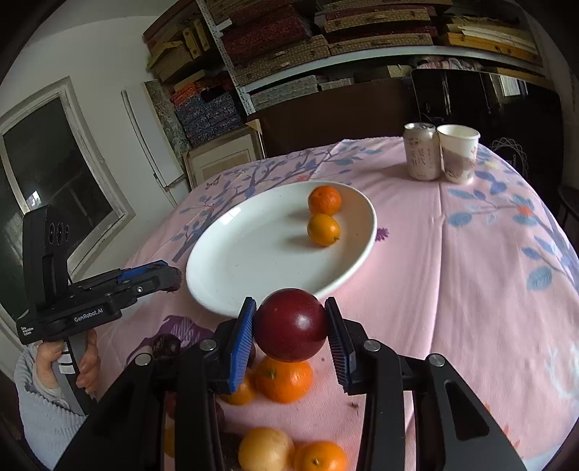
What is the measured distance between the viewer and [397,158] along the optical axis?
1.293ft

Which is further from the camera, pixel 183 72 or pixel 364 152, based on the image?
pixel 183 72

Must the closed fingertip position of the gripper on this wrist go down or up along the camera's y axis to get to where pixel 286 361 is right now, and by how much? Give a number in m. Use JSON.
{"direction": "down", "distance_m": 0.024}

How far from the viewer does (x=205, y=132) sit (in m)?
1.35

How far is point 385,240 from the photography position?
248mm

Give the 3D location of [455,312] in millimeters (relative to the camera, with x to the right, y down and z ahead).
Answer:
(143, 57, 149)

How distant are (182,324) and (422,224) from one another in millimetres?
332

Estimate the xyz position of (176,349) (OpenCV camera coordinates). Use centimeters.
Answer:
(-12.4, 11.1, 20.0)

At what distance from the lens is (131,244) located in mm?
1111

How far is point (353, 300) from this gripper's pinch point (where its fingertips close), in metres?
0.10

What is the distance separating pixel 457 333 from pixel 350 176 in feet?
1.09

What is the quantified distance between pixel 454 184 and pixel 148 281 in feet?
1.37

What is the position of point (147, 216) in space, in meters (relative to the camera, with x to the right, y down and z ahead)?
(-0.936, -0.201, 1.232)

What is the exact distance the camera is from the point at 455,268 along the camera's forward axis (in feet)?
0.59

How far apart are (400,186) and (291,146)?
0.97m

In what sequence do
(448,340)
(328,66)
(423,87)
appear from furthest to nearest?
(328,66), (423,87), (448,340)

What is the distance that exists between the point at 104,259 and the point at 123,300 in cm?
123.0

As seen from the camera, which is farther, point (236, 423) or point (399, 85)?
point (399, 85)

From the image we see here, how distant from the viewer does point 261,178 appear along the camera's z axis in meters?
0.54

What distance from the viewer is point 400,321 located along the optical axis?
17.0 centimetres

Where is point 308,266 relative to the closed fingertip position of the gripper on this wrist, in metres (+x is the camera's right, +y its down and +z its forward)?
(0.018, -0.014, 0.123)

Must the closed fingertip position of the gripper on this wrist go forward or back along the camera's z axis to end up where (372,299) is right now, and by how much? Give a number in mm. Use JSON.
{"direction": "forward", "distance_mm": 70}

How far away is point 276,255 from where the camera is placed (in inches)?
11.23

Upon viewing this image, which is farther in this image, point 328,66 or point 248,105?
point 248,105

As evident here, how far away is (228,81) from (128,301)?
1.55 meters

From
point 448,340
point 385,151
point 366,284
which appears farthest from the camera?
point 385,151

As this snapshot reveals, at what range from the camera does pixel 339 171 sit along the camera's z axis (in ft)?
1.40
